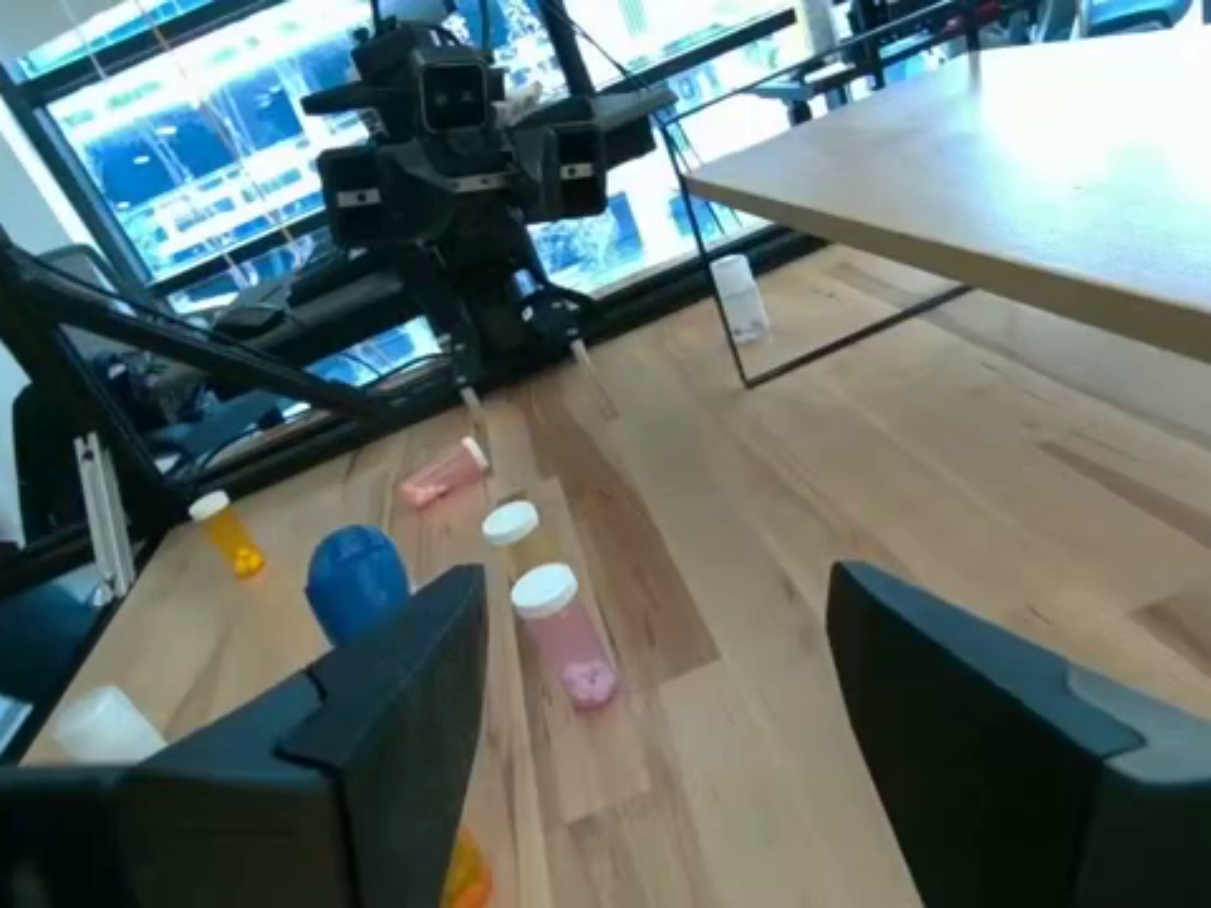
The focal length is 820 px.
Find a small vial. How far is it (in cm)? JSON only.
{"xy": [210, 508], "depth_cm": 57.5}
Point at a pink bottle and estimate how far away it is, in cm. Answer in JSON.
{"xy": [546, 604], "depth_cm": 32.0}
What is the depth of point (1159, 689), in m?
0.259
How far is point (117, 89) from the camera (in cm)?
320.5
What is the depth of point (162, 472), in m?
0.747
